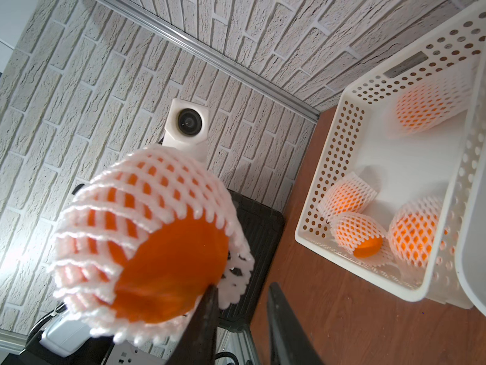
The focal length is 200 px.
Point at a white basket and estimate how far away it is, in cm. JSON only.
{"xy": [443, 151], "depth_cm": 29.1}
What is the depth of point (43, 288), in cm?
61.4
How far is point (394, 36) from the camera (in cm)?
39.7
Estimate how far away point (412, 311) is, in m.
0.26
